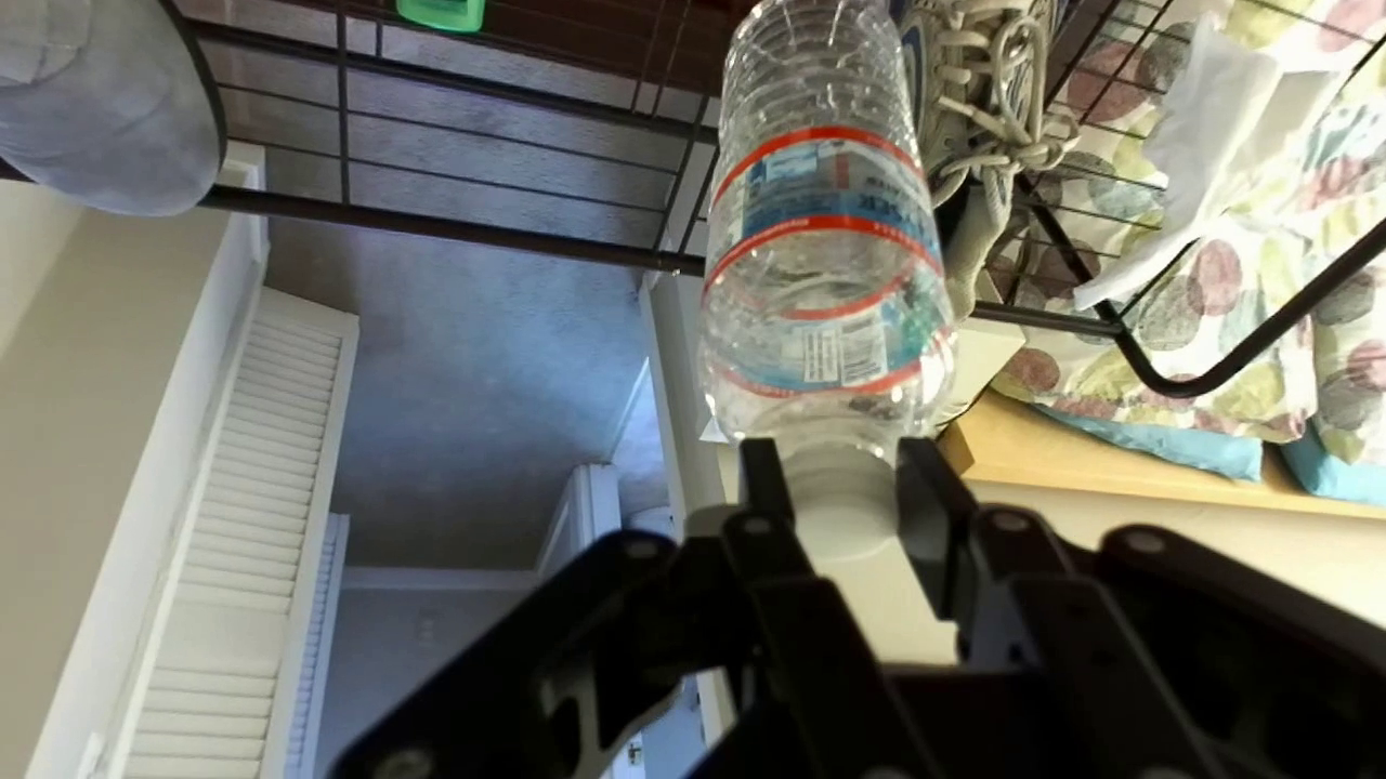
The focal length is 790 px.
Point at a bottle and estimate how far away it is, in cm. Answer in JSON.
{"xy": [829, 254], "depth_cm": 19.2}
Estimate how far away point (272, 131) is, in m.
1.608
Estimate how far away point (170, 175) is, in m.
0.383
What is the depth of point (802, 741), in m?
0.076
